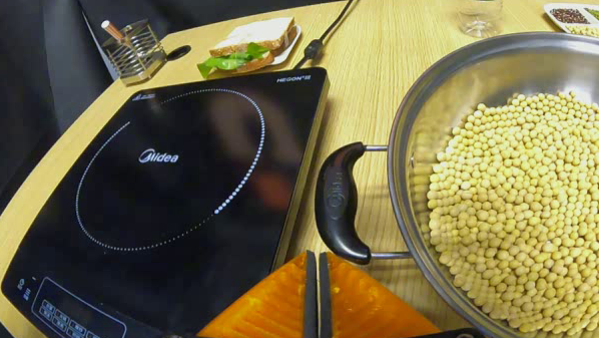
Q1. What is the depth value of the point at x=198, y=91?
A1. 306 mm

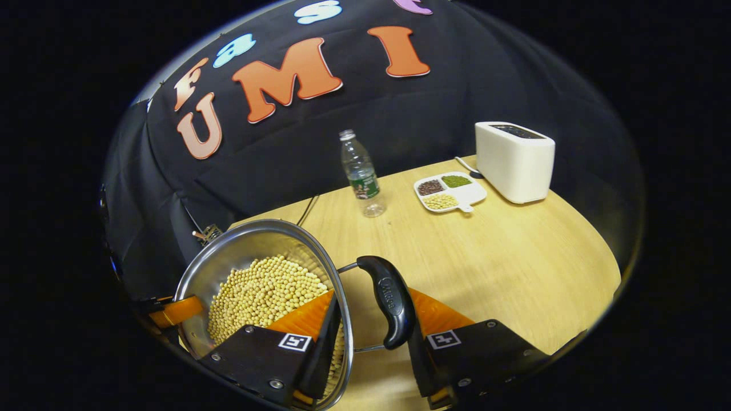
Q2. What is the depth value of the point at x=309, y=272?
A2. 184 mm

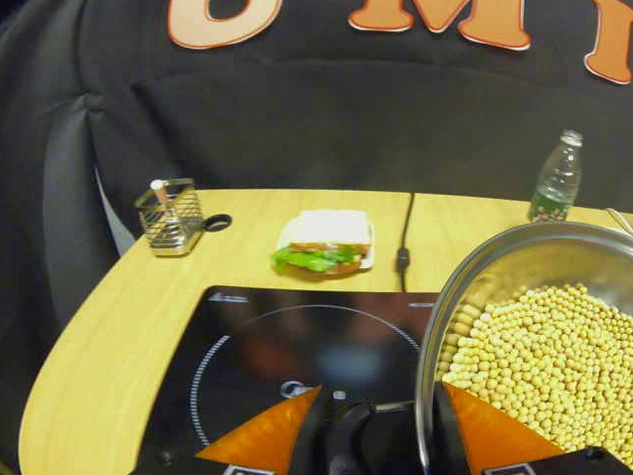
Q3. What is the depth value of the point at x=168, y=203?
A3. 439 mm

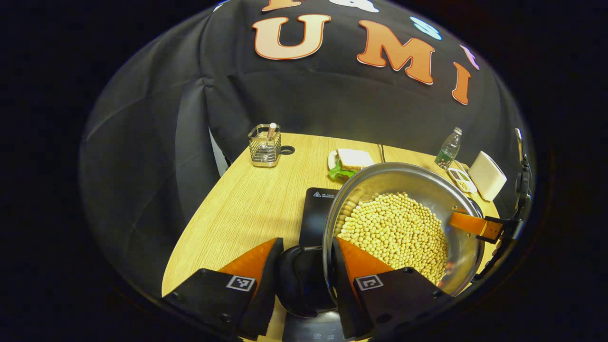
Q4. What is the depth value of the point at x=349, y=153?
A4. 456 mm

